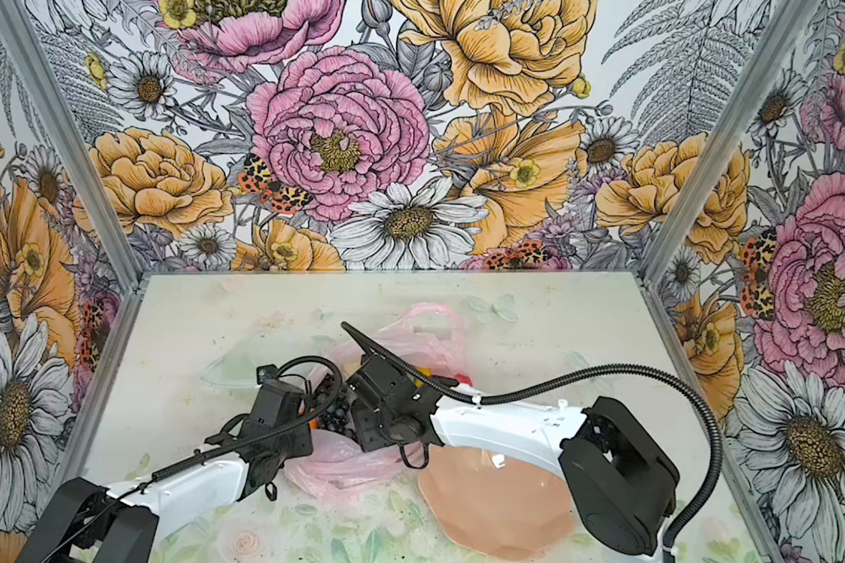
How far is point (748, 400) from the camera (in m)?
0.971
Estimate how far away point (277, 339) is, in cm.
113.2
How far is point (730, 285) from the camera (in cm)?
101.5
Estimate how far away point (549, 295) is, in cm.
121.9
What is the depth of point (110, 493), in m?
0.488
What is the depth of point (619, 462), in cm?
55.3
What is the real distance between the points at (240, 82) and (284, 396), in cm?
56.7
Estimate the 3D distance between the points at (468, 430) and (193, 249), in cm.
84.1
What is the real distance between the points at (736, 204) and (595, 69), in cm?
36.9
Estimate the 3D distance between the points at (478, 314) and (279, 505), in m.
0.571
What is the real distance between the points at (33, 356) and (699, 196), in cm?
128.6
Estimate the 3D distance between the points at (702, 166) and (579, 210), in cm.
23.2
